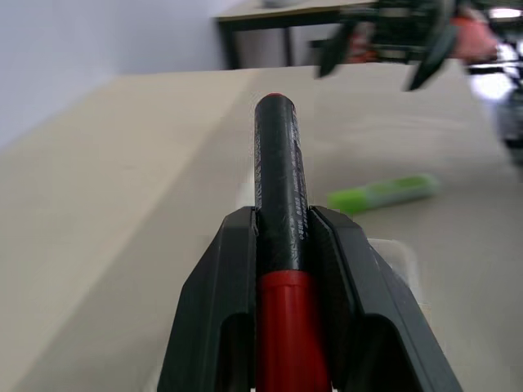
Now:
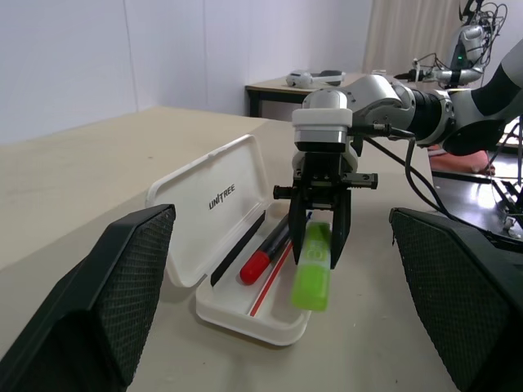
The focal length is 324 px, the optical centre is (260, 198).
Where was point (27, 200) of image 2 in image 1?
out of view
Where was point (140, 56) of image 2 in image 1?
[75, 20]
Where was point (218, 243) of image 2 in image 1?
hidden
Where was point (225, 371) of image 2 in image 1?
out of view
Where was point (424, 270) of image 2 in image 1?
on the gripper
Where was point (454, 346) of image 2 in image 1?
on the gripper
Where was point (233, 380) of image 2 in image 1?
out of view
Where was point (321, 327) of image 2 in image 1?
out of view
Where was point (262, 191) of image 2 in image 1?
hidden
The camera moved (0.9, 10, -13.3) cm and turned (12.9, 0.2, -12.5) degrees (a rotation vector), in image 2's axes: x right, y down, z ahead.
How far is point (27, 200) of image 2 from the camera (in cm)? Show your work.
Same point in image 1: out of view, so can't triangulate
Depth by eye ~ 43.3 cm
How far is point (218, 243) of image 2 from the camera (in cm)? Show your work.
Same point in image 1: hidden, so can't triangulate
Depth by eye ~ 31.2 cm
